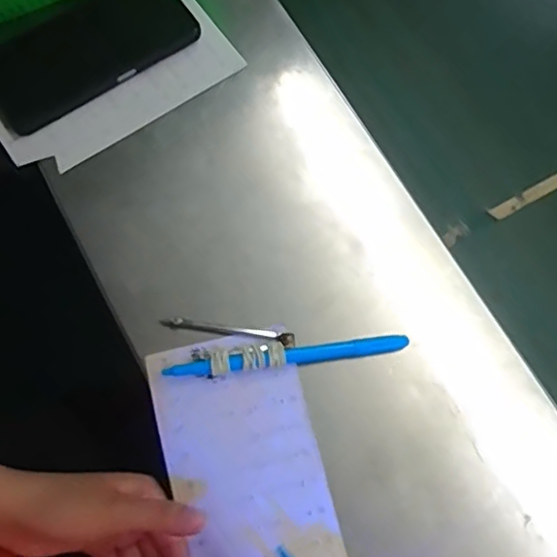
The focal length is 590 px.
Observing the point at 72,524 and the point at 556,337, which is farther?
the point at 556,337

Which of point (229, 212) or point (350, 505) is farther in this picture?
point (229, 212)

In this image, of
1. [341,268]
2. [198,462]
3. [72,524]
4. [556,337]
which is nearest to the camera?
[72,524]

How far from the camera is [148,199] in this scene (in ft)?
1.468

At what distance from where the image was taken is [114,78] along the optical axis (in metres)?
0.463

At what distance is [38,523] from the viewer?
336 millimetres

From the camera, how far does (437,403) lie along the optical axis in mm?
400

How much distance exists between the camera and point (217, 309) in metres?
0.416

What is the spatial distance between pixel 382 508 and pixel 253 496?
0.084 metres

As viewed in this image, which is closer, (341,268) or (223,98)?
(341,268)

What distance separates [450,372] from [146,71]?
0.327m

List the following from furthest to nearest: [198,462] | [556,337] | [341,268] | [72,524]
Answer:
[556,337] → [341,268] → [198,462] → [72,524]

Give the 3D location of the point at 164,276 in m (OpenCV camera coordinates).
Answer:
(-0.082, -0.002, 0.425)

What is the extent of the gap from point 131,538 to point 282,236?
0.228 meters

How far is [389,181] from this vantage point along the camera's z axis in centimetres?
46.4

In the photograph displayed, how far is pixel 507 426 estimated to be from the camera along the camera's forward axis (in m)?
0.398

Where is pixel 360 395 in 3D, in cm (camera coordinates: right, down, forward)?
(5.6, 8.0, 40.3)

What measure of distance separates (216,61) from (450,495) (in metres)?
0.368

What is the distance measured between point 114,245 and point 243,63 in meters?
0.185

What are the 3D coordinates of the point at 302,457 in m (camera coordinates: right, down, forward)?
(0.015, 0.116, 0.383)

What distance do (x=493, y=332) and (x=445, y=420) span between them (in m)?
0.077

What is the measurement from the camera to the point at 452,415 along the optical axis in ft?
1.304

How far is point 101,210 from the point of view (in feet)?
1.453
